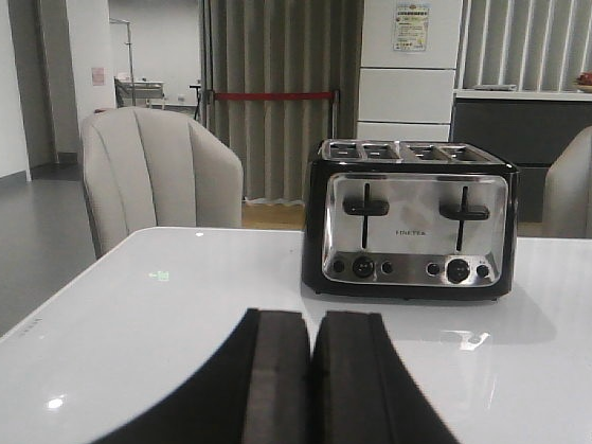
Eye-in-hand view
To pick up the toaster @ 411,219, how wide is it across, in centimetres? 25.3 centimetres.
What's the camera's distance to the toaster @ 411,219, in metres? 0.621 metres.
